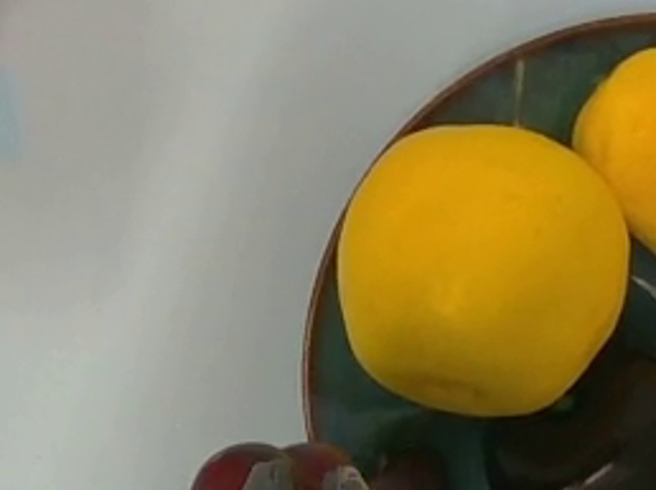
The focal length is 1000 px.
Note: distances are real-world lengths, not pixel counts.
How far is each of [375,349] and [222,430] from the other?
9.2cm

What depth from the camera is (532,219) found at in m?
0.245

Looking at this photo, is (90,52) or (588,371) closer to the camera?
(588,371)

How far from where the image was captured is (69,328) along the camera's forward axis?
1.118ft

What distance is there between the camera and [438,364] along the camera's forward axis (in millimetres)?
251

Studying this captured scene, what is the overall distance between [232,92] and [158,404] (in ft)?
0.355

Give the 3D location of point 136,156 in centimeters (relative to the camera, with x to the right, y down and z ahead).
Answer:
(-6.5, -2.9, 34.3)

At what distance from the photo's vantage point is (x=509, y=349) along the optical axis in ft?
0.805

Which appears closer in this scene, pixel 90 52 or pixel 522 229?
pixel 522 229

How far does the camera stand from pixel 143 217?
1.119ft

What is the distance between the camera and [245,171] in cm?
33.8

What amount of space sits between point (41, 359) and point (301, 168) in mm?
111

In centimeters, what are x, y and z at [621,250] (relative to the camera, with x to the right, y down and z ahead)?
(7.6, 0.2, 26.0)

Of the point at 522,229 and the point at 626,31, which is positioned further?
the point at 626,31

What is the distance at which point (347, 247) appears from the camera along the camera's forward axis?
26.7 centimetres

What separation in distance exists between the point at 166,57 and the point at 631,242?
6.47 inches

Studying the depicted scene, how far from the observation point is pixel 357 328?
0.873ft

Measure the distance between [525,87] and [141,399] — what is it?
161 mm

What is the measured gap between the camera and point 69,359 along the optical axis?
340 millimetres

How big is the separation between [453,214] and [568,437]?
7.2 centimetres

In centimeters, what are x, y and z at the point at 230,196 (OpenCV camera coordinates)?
(-3.3, -1.5, 33.8)
